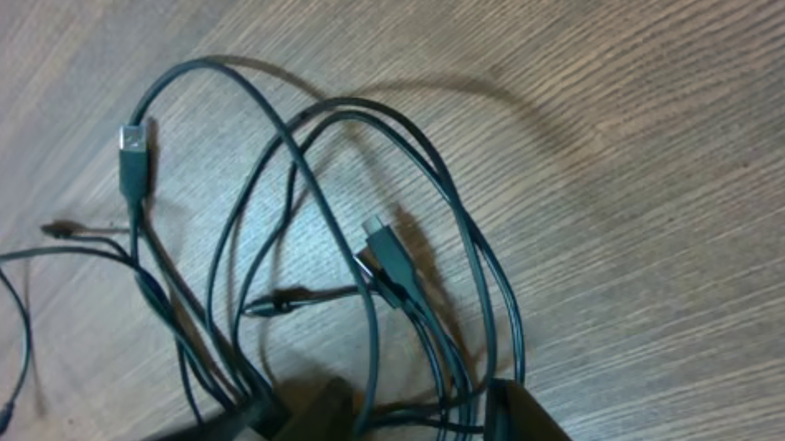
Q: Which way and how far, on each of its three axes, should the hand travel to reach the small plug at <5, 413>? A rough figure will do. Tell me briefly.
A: 0.31 m left, 0.23 m down and 0.22 m forward from the fingertips.
